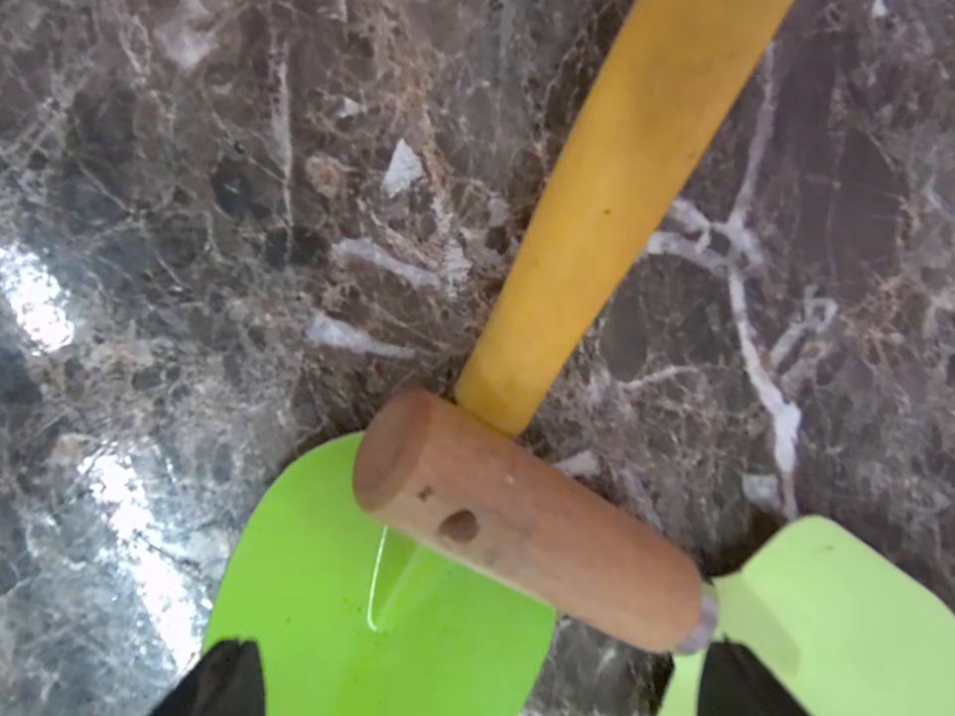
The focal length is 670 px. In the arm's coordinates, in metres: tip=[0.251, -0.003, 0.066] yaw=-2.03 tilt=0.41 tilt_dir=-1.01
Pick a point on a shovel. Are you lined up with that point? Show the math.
Shovel: pixel (404, 652)
Where the gripper would land: (420, 504)
Offset right in the picture: about -0.004 m
Offset up in the picture: about -0.028 m
Picture right, in the arm's axes = (cos(yaw), sin(yaw)) = (cos(-2.03), sin(-2.03)) = (-0.443, -0.896)
Picture up, in the arm's axes = (-sin(yaw), cos(yaw)) = (0.896, -0.443)
Move = offset right * picture right + offset up * picture up = -0.004 * (-0.443, -0.896) + (-0.028) * (0.896, -0.443) = (-0.023, 0.016) m
Goal = tip + move = (0.251, -0.003) + (-0.023, 0.016) = (0.228, 0.013) m
Distance to move = sqrt((-0.023)^2 + 0.016^2) = 0.028 m
Lined up (within 0.02 m)? 0.028 >= 0.02, so no
